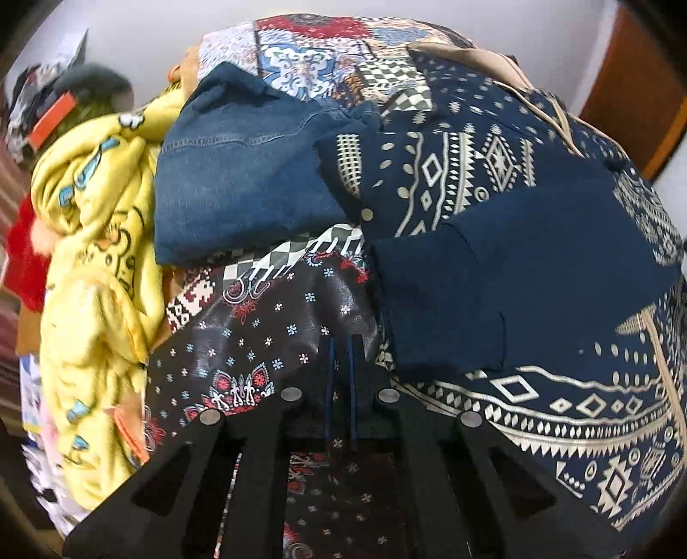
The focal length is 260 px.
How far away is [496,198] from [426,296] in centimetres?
9.3

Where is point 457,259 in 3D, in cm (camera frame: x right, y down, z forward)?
(5.8, -0.9, 12.6)

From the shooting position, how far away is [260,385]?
0.14 m

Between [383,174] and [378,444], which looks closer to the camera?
[378,444]

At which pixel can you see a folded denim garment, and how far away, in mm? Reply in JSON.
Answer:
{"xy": [240, 180], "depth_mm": 220}

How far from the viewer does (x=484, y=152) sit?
6.34 inches

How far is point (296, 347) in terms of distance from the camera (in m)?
0.14

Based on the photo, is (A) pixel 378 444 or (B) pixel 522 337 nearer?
(A) pixel 378 444

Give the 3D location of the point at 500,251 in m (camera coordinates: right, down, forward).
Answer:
(0.085, -0.014, 0.125)

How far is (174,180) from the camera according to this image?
209 mm

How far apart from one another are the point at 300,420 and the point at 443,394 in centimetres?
8.0

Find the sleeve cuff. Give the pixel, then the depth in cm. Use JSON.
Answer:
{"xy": [438, 318], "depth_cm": 11.5}

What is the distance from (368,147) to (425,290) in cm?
10.3

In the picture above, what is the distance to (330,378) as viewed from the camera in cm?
8.6

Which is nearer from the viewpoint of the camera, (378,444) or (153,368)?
(378,444)

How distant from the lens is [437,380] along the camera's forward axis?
0.384ft

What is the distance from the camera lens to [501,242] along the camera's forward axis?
127 mm

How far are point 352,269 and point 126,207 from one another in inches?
9.35

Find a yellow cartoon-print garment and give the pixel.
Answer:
(94, 267)

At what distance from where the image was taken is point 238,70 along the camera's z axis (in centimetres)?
24.1
